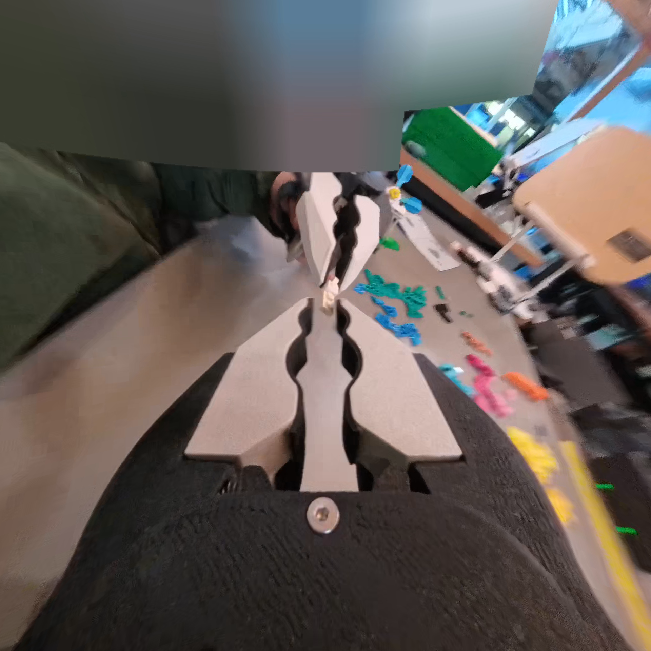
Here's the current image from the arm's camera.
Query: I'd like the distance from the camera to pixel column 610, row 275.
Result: Approximately 53.9 centimetres.
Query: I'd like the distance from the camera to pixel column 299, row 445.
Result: Approximately 21.6 centimetres.
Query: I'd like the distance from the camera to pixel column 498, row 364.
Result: Approximately 46.6 centimetres.
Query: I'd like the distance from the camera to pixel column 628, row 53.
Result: Approximately 438.2 centimetres.
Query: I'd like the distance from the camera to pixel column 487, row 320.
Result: Approximately 55.5 centimetres.
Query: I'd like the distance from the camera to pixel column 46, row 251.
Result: Approximately 14.1 centimetres.
